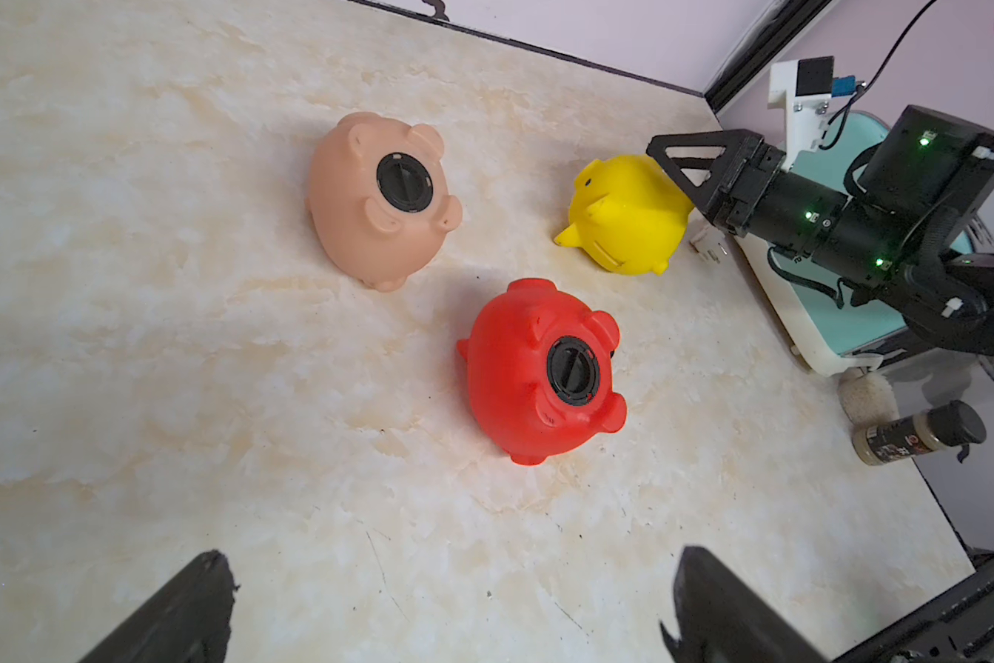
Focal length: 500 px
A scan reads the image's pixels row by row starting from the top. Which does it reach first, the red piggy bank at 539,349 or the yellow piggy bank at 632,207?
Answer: the yellow piggy bank
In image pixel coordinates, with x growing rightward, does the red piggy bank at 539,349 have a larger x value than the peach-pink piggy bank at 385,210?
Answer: yes
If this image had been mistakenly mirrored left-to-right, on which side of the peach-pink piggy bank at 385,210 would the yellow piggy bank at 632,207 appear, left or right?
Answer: left
